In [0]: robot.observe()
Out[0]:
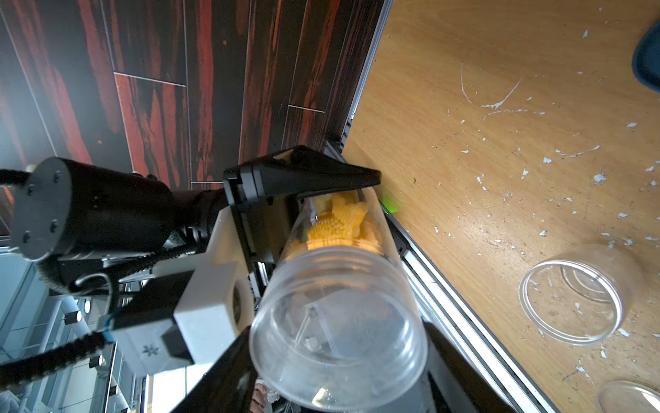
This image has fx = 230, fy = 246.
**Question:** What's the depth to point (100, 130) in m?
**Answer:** 0.469

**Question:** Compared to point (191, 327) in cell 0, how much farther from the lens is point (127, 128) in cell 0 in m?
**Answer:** 0.400

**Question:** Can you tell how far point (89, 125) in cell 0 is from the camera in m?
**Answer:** 0.457

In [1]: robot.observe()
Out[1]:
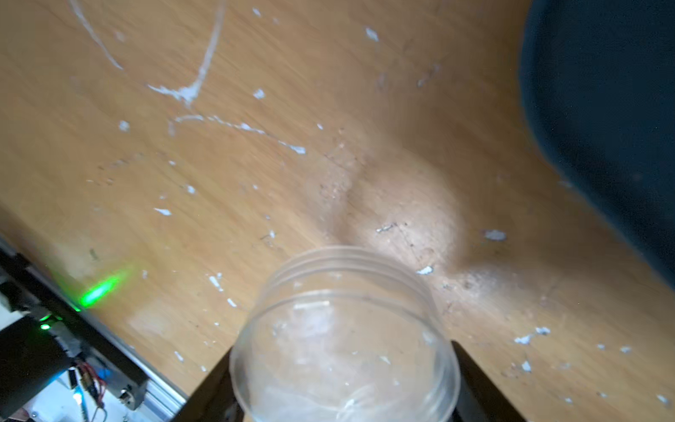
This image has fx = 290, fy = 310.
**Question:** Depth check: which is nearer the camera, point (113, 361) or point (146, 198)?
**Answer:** point (146, 198)

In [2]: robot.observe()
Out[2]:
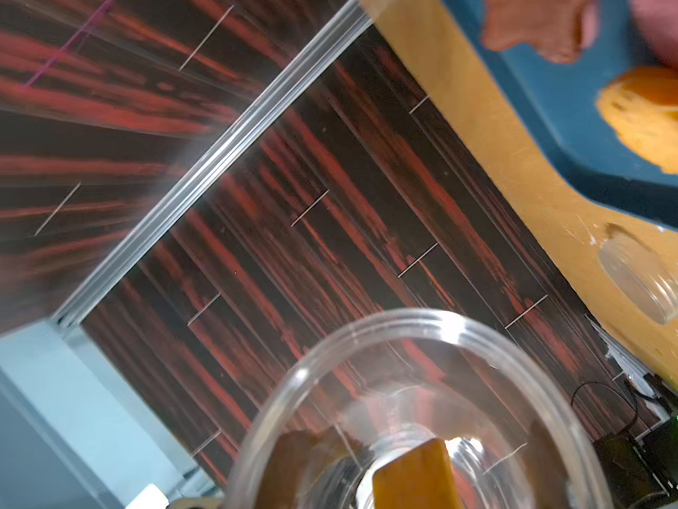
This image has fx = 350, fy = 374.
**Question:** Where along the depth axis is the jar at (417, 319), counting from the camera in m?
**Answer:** 0.074

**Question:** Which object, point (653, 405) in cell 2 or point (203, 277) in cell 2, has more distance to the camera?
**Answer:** point (203, 277) in cell 2

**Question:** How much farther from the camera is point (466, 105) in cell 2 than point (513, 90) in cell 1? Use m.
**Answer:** 0.304

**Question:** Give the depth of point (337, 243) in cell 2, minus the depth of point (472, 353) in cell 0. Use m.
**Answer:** 0.406

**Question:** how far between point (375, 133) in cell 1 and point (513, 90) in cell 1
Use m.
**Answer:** 0.041

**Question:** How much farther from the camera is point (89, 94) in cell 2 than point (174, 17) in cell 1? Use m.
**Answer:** 0.380

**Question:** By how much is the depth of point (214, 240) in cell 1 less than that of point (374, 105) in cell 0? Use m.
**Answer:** 0.391

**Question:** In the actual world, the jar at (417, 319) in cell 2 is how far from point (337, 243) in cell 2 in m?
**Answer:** 0.708

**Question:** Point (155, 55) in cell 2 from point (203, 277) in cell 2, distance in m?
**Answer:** 0.488

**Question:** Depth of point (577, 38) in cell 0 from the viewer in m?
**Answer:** 0.262

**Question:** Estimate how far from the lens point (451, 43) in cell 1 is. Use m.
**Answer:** 0.077

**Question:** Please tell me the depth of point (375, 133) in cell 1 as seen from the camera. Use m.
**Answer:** 0.097

